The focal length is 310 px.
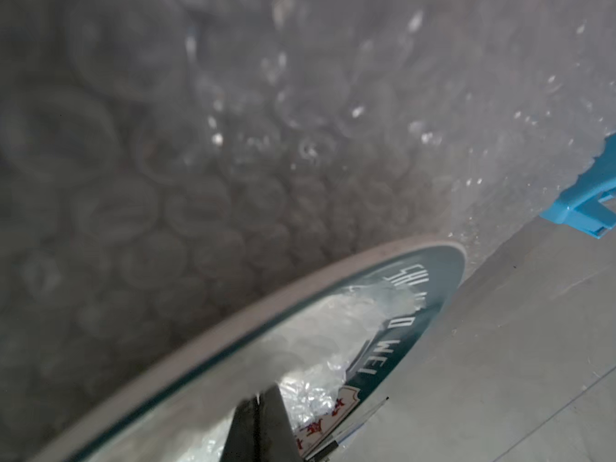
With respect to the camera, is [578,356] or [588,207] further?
[578,356]

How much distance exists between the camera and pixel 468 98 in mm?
79

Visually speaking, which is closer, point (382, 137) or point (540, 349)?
point (382, 137)

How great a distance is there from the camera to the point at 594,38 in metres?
0.108

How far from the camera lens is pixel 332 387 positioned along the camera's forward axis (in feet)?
0.440

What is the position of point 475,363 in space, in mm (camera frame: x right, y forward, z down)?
(337, 697, 257)

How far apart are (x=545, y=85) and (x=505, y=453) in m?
0.771

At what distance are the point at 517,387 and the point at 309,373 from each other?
0.720 meters

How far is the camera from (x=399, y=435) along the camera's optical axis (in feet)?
2.463

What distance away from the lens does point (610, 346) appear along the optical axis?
2.003 ft

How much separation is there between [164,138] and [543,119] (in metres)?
0.129

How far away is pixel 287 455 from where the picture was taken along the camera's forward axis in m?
0.068

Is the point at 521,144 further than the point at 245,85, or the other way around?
the point at 521,144

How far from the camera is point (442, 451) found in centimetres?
70.7

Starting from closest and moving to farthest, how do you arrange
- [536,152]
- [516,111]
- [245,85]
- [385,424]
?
[245,85] < [516,111] < [536,152] < [385,424]

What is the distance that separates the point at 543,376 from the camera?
0.645m

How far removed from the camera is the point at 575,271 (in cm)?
63.9

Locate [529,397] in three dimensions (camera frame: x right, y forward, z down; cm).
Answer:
(40.8, 65.2, 29.5)

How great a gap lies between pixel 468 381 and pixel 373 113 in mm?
778

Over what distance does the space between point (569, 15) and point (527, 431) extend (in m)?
0.767

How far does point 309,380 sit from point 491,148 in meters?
0.093

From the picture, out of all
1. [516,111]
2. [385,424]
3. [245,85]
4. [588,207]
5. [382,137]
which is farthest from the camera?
[385,424]

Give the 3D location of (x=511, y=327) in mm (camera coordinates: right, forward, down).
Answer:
(391, 675, 178)
